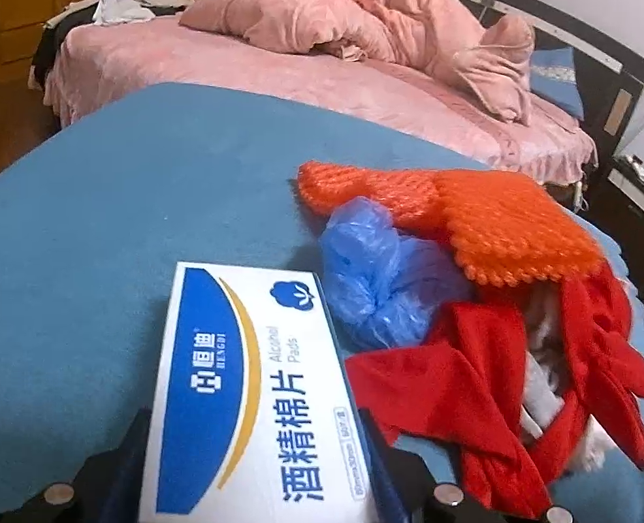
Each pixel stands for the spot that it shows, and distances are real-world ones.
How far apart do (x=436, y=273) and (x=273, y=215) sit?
4.41 inches

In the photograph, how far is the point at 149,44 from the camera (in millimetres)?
771

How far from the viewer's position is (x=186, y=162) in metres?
0.277

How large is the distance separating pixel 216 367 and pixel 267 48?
0.948 m

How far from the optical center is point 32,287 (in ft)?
0.521

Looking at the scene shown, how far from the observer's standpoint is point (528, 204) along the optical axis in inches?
7.14

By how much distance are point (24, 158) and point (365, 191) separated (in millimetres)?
258

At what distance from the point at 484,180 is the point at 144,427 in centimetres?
21.5

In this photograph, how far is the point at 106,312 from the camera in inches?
6.30

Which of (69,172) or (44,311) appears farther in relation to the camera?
(69,172)

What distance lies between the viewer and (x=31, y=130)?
1424 mm

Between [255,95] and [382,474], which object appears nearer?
[382,474]

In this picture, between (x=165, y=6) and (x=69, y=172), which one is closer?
(x=69, y=172)

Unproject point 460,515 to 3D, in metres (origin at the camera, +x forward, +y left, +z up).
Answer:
(0.068, -0.031, -0.051)

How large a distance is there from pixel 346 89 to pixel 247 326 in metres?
0.690

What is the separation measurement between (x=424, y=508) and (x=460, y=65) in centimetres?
110.0

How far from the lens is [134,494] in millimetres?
73

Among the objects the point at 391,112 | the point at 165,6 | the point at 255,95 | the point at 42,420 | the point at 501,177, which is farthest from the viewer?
the point at 165,6

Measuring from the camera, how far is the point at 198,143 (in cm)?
30.5

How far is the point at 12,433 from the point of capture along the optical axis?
0.105 m

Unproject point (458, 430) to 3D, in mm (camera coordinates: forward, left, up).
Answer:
(144, -57, -64)

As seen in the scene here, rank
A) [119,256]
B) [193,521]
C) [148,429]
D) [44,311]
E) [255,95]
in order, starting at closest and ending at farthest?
[193,521]
[148,429]
[44,311]
[119,256]
[255,95]

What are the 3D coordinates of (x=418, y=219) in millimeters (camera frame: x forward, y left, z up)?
(206, -51, 22)
